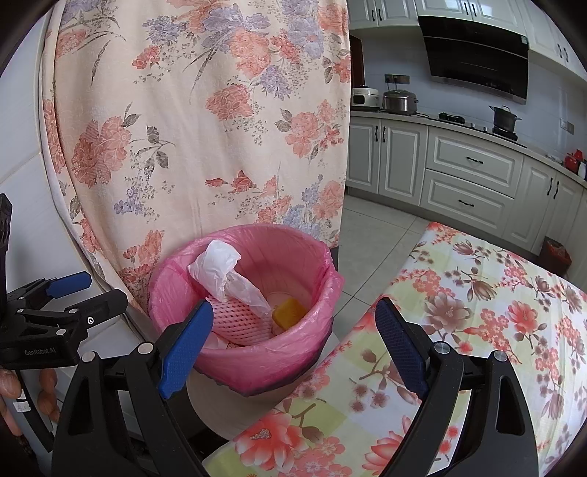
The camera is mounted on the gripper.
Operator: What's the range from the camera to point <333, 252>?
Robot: 31.3 in.
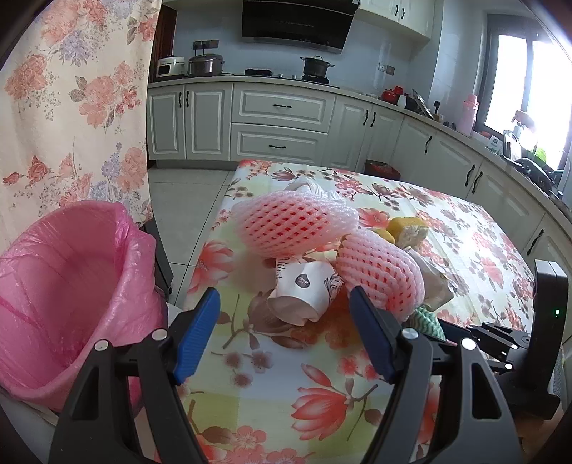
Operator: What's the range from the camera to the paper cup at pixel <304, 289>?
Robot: 6.8 in.
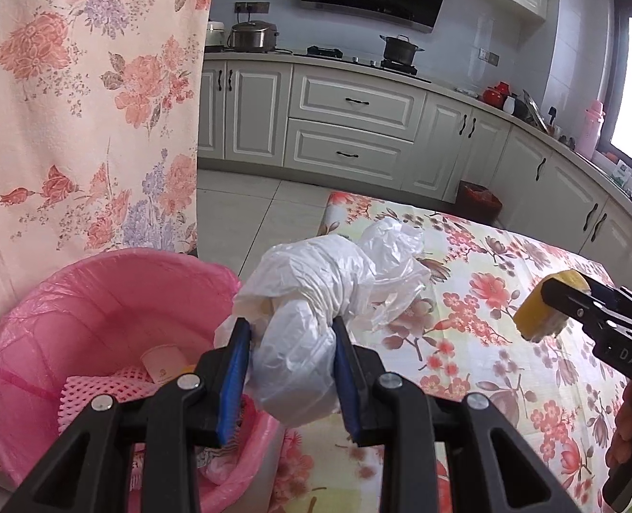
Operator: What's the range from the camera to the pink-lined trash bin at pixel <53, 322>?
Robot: 7.3 in.
